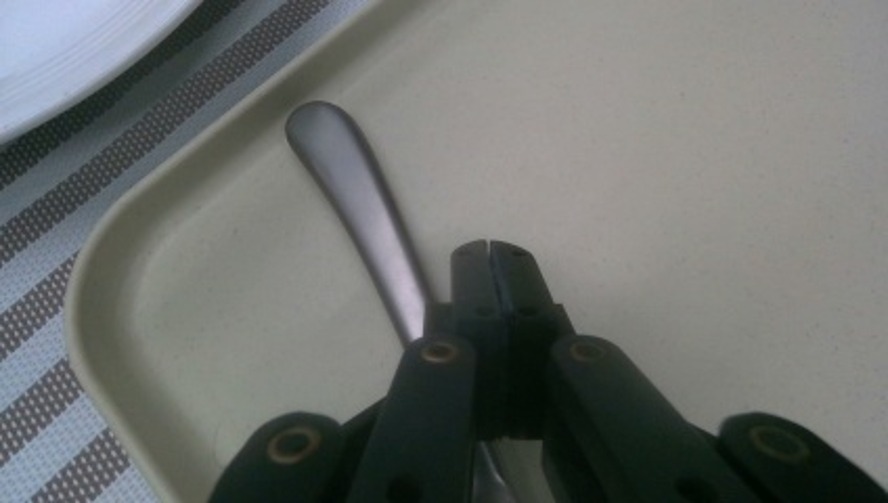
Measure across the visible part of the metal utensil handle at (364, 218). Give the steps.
True size ≈ 1.4 cm
Endpoints: (347, 229), (394, 202)
Size in pixels = √((394 − 347)² + (229 − 202)²) = 54 px
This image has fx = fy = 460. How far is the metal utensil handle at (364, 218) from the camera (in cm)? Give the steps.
Depth = focal length × true size / size in pixels = 460 × 1.4 / 54 = 11.9 cm
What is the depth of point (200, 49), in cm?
14.4
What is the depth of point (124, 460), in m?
0.110
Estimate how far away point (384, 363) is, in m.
0.113
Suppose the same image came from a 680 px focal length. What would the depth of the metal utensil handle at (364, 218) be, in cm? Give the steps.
Depth = focal length × true size / size in pixels = 680 × 1.4 / 54 = 17.6 cm
